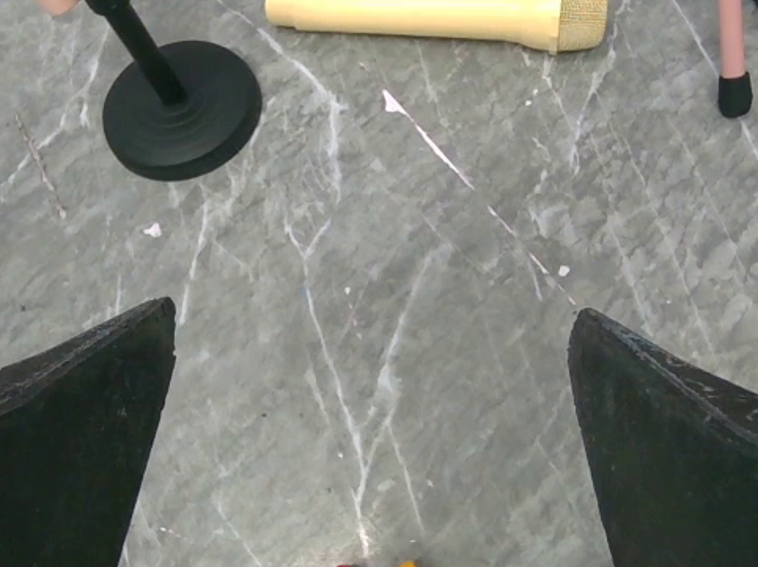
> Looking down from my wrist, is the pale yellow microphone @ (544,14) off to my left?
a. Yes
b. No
b
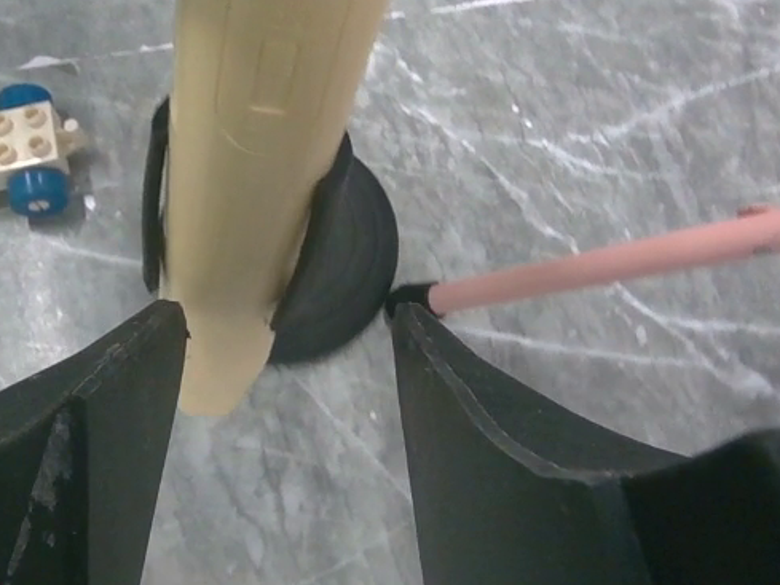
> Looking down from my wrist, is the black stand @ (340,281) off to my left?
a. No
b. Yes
a
